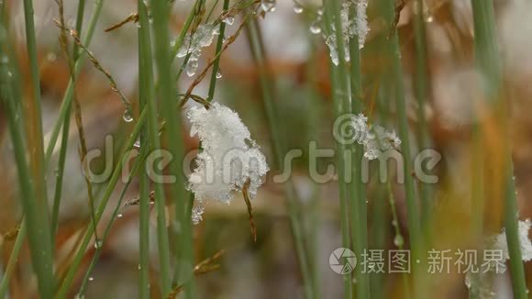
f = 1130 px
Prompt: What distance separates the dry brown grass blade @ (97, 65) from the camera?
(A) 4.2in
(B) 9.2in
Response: B

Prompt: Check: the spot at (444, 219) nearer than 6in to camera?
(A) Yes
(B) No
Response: B

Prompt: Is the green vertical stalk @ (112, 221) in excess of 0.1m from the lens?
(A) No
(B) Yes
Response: B

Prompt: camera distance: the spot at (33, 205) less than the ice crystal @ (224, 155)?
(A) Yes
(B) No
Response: A

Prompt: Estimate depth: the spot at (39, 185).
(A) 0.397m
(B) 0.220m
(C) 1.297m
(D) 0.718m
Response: B

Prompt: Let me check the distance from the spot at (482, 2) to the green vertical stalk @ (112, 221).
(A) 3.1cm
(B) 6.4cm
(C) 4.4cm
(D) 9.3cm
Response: D

